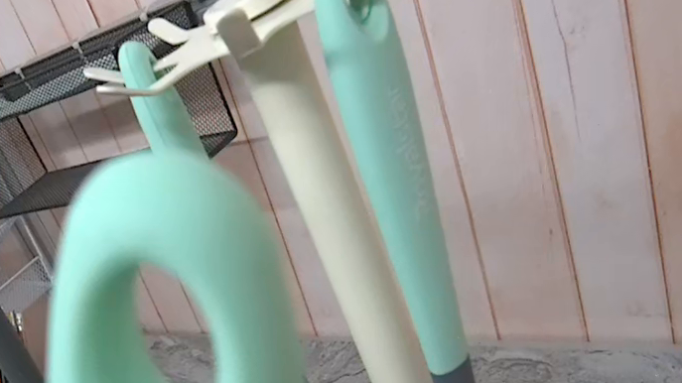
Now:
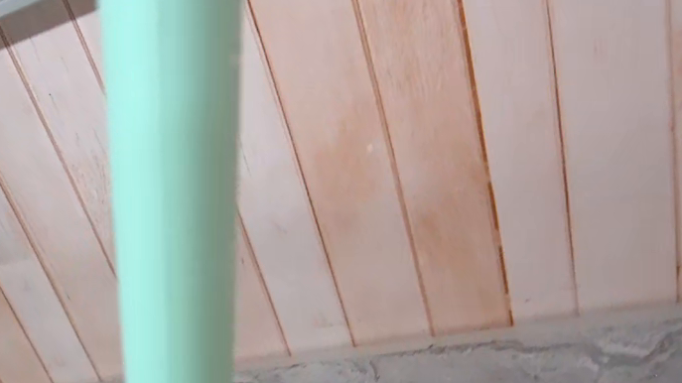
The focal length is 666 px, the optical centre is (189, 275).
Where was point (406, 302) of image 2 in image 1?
out of view
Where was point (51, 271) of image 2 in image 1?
hidden
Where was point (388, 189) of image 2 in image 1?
out of view
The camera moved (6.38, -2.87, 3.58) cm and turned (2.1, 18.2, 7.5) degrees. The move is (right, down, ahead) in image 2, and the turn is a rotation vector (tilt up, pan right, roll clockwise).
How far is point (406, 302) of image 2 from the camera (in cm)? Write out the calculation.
Match in image 1: out of view, so can't triangulate
Depth by eye: about 59.5 cm
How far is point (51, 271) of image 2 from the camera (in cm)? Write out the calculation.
Match in image 1: hidden, so can't triangulate
Depth by eye: about 70.1 cm
